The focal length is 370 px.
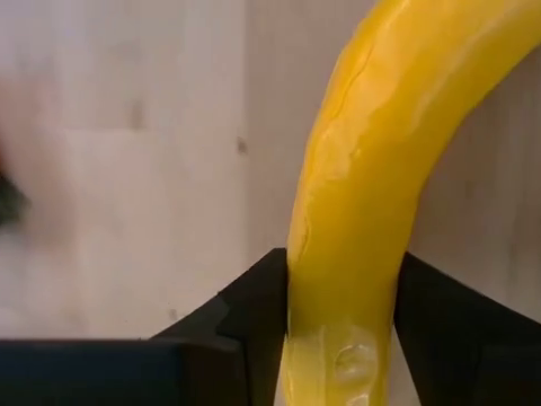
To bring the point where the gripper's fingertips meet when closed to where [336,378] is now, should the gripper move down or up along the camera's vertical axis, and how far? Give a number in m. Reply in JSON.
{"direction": "down", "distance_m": 0.026}

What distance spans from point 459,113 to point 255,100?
7.4cm

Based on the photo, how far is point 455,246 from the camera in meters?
0.11

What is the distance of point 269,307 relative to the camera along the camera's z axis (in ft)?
0.25

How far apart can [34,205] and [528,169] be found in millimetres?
214

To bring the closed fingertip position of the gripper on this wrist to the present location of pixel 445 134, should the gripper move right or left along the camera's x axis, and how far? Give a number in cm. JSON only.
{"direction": "right", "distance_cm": 1.9}

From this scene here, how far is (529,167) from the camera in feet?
0.32

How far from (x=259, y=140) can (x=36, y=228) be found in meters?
0.14

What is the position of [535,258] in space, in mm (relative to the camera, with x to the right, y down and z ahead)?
(80, 17, 102)

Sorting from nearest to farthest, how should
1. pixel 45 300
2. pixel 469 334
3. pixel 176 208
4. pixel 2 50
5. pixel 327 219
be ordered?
pixel 469 334 → pixel 327 219 → pixel 176 208 → pixel 2 50 → pixel 45 300

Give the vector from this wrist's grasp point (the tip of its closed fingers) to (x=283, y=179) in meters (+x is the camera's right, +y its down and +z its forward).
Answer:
(-0.016, -0.028, 0.025)

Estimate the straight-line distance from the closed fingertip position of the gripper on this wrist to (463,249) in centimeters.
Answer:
4.1

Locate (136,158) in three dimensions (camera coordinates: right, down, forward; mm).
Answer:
(-56, -19, 160)

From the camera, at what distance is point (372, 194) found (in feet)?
0.26

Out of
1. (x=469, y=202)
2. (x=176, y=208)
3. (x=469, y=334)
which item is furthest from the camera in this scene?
(x=176, y=208)

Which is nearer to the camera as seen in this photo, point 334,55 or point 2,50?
point 334,55

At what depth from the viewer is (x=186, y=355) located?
0.04 metres

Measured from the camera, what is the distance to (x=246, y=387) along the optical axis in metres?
0.06

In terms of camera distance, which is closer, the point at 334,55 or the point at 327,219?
the point at 327,219

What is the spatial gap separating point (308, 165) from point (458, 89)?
3.7 cm

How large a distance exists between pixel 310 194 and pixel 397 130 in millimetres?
24

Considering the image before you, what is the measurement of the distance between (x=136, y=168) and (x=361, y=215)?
0.11 metres

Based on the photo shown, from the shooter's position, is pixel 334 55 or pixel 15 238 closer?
pixel 334 55

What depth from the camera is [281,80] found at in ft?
0.42

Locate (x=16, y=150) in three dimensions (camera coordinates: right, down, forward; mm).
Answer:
(-124, -26, 191)

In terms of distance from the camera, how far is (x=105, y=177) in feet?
0.56

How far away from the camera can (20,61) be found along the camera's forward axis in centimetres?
17.9
